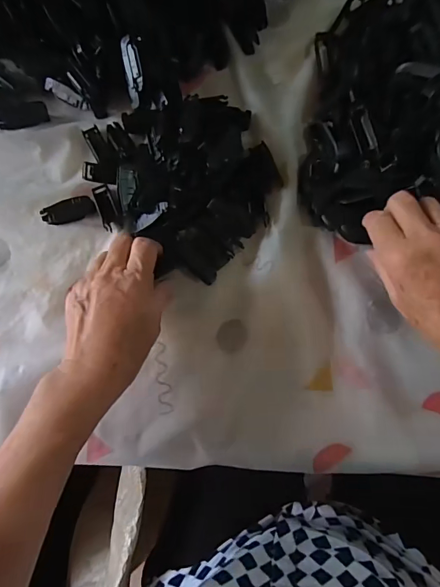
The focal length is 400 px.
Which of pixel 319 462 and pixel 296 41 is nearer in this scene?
pixel 319 462

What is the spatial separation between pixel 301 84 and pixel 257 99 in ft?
0.164

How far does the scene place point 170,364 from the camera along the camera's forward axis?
370 mm

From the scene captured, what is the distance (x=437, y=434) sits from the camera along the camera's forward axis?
0.349 metres

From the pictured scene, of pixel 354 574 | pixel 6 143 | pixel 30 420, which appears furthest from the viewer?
pixel 6 143

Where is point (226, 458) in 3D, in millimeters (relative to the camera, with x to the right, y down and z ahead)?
(6, 143, 351)

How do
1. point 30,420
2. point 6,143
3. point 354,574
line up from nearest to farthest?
1. point 30,420
2. point 354,574
3. point 6,143

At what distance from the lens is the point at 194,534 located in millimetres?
414

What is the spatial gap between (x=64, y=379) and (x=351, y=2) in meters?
0.460

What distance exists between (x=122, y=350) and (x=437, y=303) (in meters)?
0.234

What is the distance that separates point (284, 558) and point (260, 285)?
0.244 m

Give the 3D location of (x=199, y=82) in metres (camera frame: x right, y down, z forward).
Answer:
(-0.021, -0.222, 0.421)

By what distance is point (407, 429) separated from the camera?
1.145ft

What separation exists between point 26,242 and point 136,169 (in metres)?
0.130

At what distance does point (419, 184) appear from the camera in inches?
14.08

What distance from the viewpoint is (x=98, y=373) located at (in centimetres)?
29.6

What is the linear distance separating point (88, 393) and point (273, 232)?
0.703 feet

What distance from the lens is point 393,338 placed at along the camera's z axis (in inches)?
14.41

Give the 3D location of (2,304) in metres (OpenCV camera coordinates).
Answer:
(-0.204, 0.010, 0.379)

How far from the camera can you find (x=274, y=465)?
0.349m

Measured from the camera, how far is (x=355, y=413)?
350 millimetres

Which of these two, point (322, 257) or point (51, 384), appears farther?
point (322, 257)
